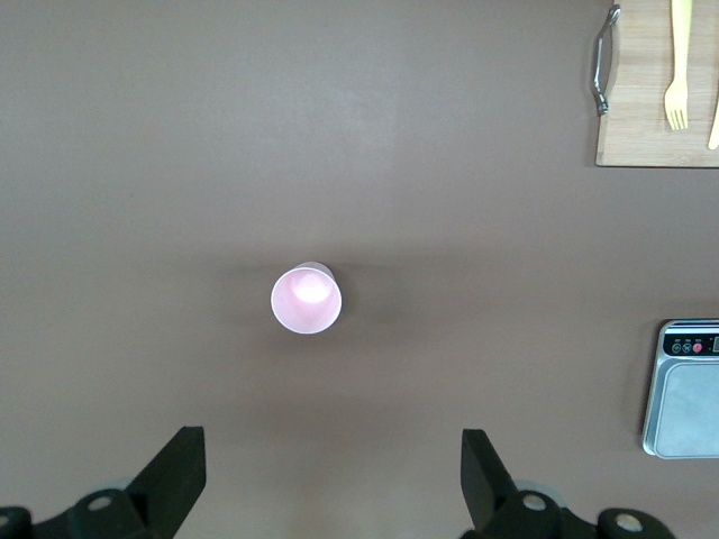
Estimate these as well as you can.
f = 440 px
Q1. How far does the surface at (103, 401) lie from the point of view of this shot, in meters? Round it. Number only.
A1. 0.58

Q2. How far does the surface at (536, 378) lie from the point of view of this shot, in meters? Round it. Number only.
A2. 0.60

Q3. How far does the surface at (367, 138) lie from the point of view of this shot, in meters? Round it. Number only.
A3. 0.52

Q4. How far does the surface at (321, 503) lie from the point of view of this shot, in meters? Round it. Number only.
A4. 0.63

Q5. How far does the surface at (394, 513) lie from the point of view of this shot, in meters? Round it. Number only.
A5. 0.64

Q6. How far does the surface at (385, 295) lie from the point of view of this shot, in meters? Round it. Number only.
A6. 0.56

